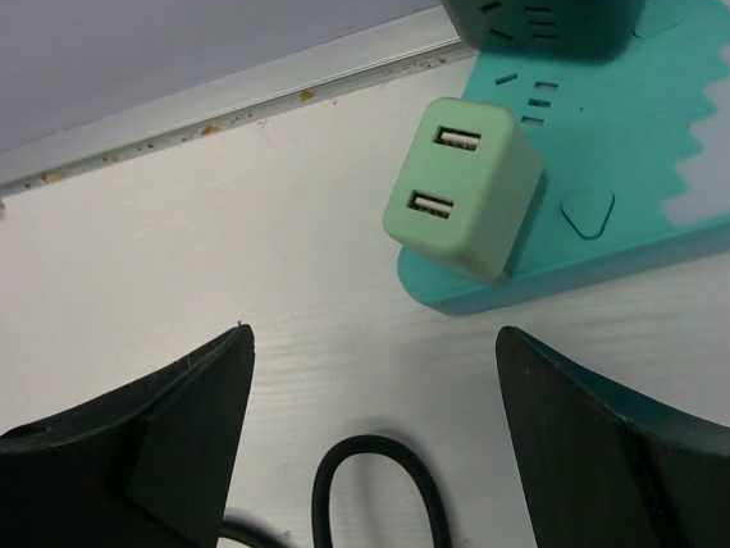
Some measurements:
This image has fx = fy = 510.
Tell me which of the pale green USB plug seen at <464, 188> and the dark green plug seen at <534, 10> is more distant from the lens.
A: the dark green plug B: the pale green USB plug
A
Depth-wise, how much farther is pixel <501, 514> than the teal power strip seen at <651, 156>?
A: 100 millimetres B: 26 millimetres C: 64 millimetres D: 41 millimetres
D
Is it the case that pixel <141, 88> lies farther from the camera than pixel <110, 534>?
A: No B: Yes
B
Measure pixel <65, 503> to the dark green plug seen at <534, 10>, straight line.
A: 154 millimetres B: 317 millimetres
A
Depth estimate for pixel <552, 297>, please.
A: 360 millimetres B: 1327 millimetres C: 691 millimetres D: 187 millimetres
D
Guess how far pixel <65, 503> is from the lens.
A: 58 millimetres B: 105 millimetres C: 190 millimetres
A
